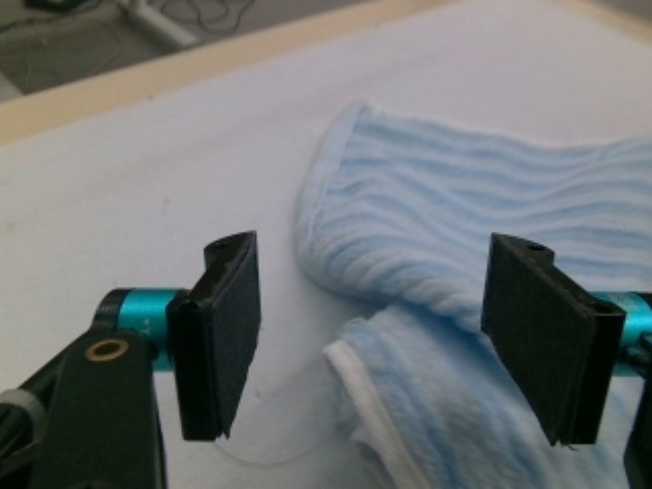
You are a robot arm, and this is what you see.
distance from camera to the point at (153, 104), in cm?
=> 28.0 centimetres
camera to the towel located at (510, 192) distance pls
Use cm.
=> 24.9 centimetres
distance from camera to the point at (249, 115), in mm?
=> 280 millimetres
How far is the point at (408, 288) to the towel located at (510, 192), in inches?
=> 4.3 inches
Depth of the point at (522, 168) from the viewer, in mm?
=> 264 millimetres
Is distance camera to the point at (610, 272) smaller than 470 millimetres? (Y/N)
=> Y
